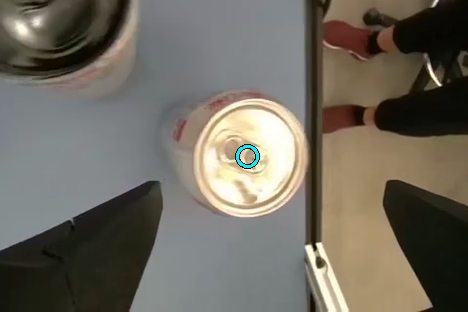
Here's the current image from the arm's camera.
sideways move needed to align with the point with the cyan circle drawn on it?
0.4 inches to the left
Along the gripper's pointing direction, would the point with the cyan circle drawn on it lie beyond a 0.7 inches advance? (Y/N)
Y
